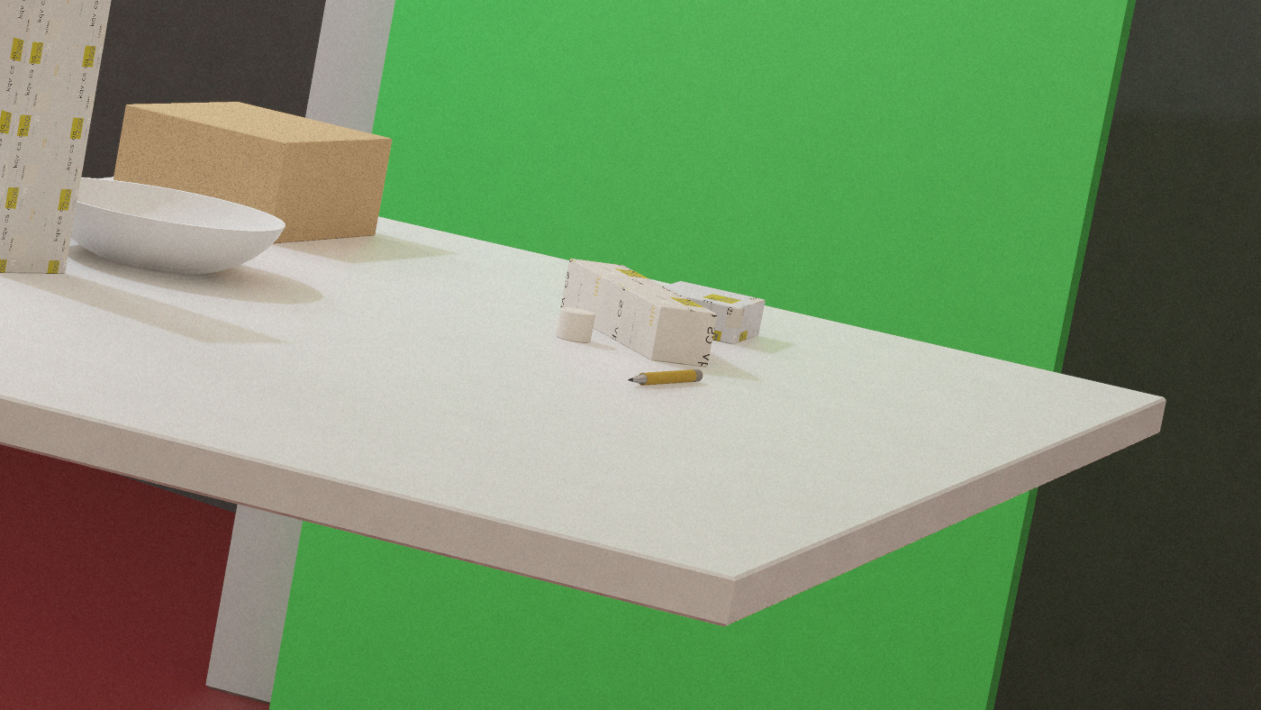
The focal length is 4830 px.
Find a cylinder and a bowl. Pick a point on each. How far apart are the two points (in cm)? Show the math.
Cylinder: at (576, 324), depth ≈ 357.3 cm
Bowl: at (168, 228), depth ≈ 348.4 cm
Gap across the image ≈ 30.1 cm
Depth gap = 357.3 - 348.4 = 8.9 cm
Distance = sqrt(gap across the image^2 + depth gap^2) = sqrt(30.1^2 + 8.9^2) = 31.4 cm
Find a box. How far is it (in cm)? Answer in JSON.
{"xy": [260, 164], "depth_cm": 378.6}
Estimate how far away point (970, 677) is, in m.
5.268
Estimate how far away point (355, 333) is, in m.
3.421
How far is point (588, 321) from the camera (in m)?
3.576
